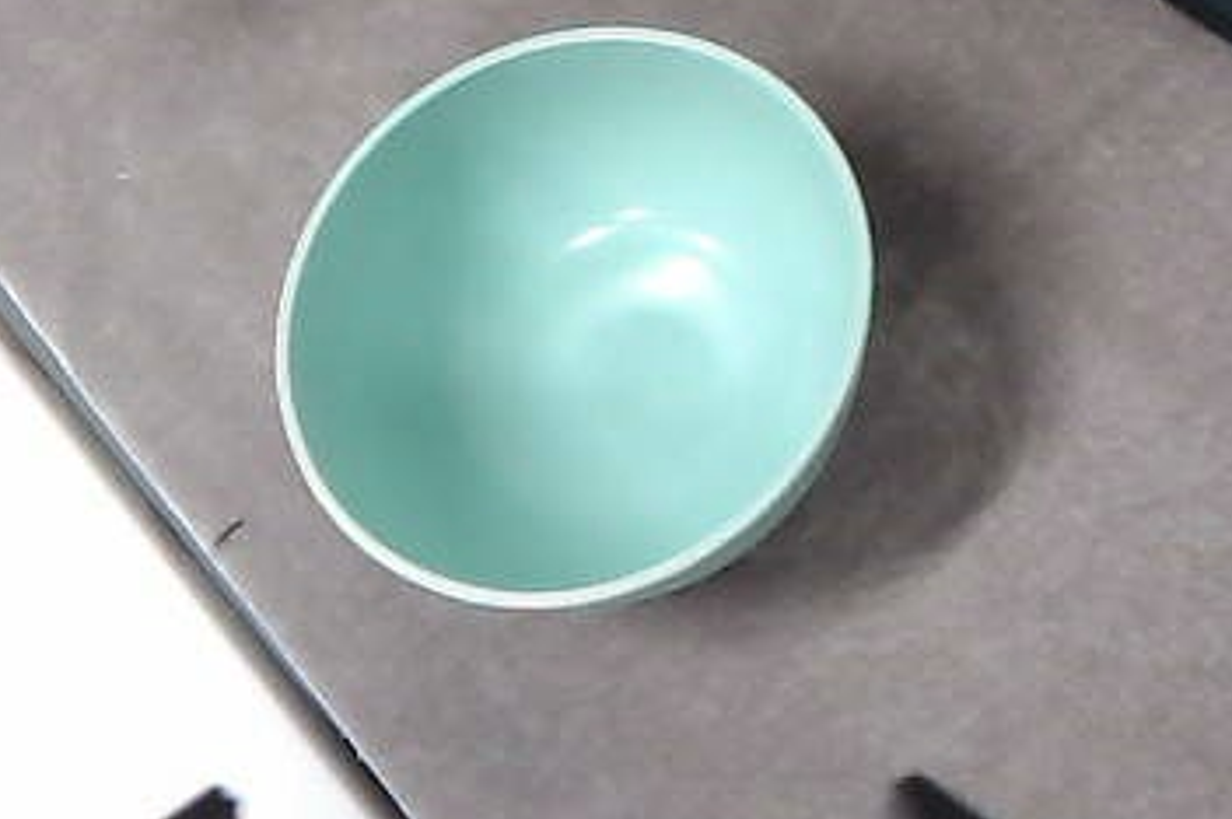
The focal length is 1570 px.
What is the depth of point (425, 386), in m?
0.341
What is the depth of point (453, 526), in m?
0.319
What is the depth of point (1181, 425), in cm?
31.2
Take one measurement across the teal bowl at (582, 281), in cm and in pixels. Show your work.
Physical span: about 11.3 cm
Edges: (281, 318), (866, 318)
Span in the image = 866 - 281 = 585 px
